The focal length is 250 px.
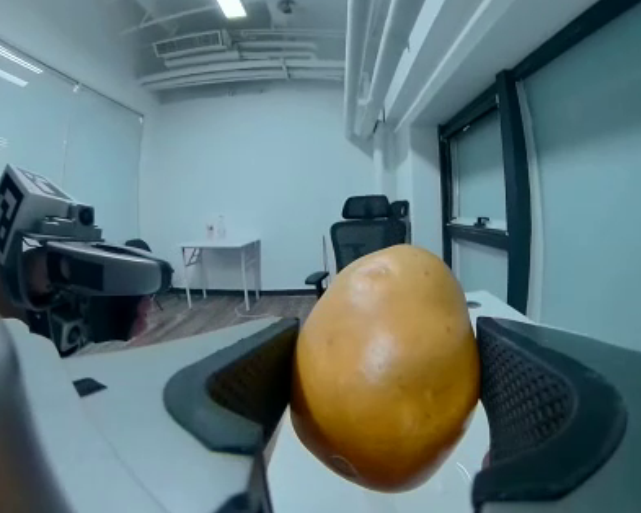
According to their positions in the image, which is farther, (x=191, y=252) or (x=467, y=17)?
(x=191, y=252)

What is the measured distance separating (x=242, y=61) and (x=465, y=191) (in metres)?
2.869

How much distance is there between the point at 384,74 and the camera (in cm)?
131.3

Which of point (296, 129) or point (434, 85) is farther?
point (296, 129)

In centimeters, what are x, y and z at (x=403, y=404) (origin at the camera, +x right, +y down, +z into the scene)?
(2.1, 4.3, 6.5)

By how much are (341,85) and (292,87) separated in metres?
0.671

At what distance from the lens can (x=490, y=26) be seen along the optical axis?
0.518 m

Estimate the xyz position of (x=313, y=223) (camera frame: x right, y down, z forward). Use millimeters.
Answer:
(-90, -419, 3172)

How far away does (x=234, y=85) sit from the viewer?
2.927 meters

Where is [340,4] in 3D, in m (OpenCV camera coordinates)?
(0.026, -2.639, 1.802)

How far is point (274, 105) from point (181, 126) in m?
1.340

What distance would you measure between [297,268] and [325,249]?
0.437 metres

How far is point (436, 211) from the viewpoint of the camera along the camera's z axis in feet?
6.229

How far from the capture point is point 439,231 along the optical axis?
6.334ft

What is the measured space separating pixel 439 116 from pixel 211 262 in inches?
123.63

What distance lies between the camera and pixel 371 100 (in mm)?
1750

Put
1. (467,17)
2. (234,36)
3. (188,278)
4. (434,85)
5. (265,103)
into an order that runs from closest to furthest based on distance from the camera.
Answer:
1. (467,17)
2. (434,85)
3. (234,36)
4. (265,103)
5. (188,278)

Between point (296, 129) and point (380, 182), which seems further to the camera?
point (296, 129)

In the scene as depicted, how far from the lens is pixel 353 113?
2111 mm

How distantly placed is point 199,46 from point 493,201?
3.369m

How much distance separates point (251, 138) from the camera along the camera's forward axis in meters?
3.023

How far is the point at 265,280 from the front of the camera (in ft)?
10.968

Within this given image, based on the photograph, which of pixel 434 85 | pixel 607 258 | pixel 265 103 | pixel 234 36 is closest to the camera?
pixel 607 258
